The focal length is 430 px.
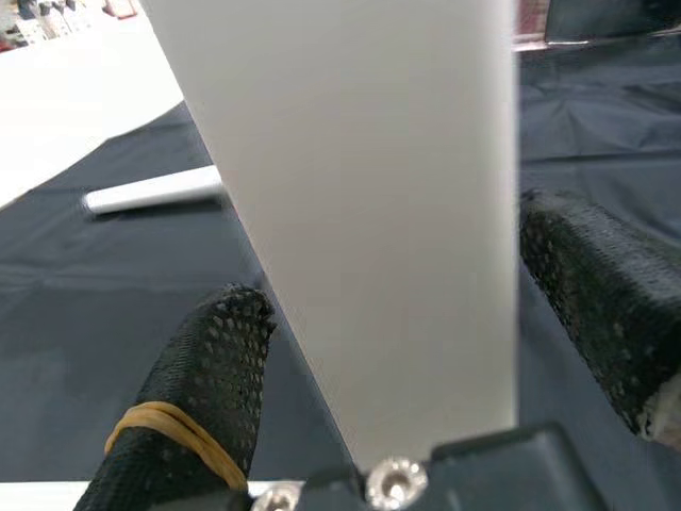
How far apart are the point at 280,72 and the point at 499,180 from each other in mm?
37

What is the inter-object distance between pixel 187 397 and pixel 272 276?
0.026m

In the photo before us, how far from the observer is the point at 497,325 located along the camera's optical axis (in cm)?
8.7

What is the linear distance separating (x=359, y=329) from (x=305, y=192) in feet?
0.114

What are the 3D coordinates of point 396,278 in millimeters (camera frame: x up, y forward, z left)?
(-5, 79, -10)

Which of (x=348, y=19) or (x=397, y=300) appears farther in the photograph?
(x=397, y=300)

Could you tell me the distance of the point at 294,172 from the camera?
0.070 metres

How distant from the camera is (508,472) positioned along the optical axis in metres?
0.047

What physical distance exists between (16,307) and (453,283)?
1.392 ft

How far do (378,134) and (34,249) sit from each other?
49.7cm

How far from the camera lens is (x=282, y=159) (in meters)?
0.069

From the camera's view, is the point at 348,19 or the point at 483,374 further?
the point at 483,374

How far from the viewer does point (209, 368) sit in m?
0.073

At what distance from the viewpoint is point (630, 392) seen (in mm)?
62

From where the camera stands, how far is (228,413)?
7.3 cm

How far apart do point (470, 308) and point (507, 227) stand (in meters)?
0.018

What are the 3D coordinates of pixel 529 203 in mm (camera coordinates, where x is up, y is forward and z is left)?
(9, 87, -38)

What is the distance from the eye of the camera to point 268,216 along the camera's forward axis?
7.4cm

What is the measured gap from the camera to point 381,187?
6.9 centimetres

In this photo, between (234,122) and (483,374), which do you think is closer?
(234,122)

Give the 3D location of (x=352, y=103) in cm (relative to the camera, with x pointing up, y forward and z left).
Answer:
(2.1, 6.3, -0.2)
